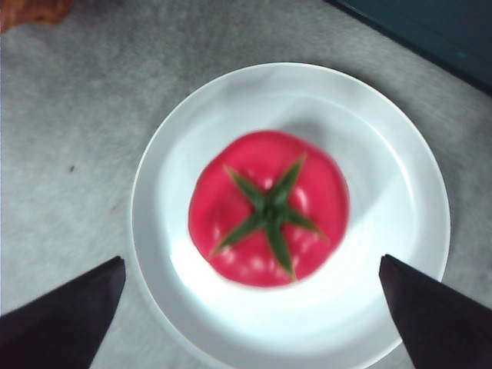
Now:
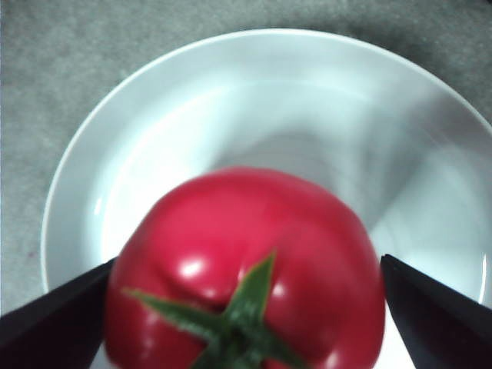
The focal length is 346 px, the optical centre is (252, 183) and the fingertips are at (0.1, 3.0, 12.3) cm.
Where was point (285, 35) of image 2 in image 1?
[295, 67]
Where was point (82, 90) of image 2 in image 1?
[163, 98]
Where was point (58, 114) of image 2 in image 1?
[146, 114]
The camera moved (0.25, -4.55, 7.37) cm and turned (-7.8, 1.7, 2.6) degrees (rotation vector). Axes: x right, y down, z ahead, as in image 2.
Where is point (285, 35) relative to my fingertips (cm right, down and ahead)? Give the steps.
Same point in image 1: (295, 67)
Lens distortion: small
Corrected for the turn = (295, 67) rotated by (7.8, -1.7, -2.6) degrees = (280, 10)
Parallax in y = 10 - 35 = -25 px
Pixels from centre = 10 - 183 = -173 px
Depth = (focal length * move down - pixels from centre * move ahead) / parallax = (346 * (-4.55) - (-173) * 7.37) / (-25) = (-1574.3 - (-1275.01)) / (-25) = -299.29 / (-25) = 12.0 cm
Right of the camera = (x - centre x) * depth / focal length = (285 - 252) * 12.0 / 346 = 1.1 cm
Down from the camera = (y - centre y) * depth / focal length = (35 - 183) * 12.0 / 346 = -5.1 cm
From the fingertips = (right, down, depth) - fingertips = (1.1, -5.1, 12.0) - (0.1, 3.0, 12.3) = (1.0, -8.1, -0.3) cm
Between the fingers? no
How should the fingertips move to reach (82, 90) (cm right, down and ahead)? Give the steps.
Same point in image 1: (163, 98)
Lens distortion: small
Corrected for the turn = (163, 98) rotated by (7.8, -1.7, -2.6) degrees = (143, 50)
Parallax in x = 143 - 82 = 61 px
Pixels from centre = 143 - 252 = -109 px
Depth = (focal length * move right - pixels from centre * move ahead) / parallax = (346 * 0.25 - (-109) * 7.37) / 61 = (86.5 - (-803.33)) / 61 = 889.83 / 61 = 14.6 cm
Right of the camera = (x - centre x) * depth / focal length = (82 - 252) * 14.6 / 346 = -7.2 cm
Down from the camera = (y - centre y) * depth / focal length = (90 - 183) * 14.6 / 346 = -3.9 cm
From the fingertips = (right, down, depth) - fingertips = (-7.2, -3.9, 14.6) - (0.1, 3.0, 12.3) = (-7.3, -6.9, 2.3) cm
Between the fingers? no
